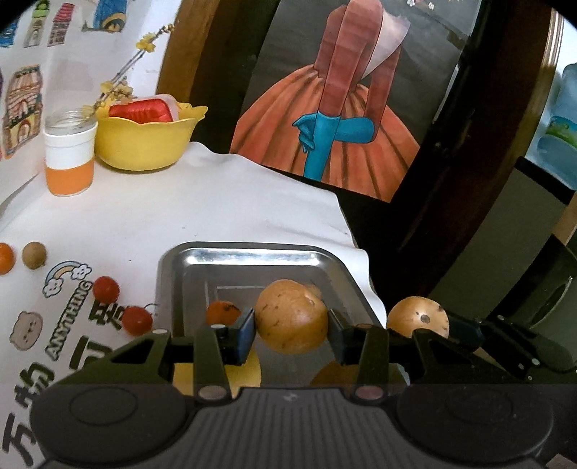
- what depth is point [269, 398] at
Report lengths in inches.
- 2.2 inches.
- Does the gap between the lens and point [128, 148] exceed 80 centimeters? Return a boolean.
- False
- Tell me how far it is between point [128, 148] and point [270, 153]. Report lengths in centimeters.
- 51.0 centimeters.
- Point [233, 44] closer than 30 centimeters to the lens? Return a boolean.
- False
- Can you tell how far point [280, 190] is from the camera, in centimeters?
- 47.8 centimeters.
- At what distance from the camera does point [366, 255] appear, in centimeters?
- 36.9 centimeters.
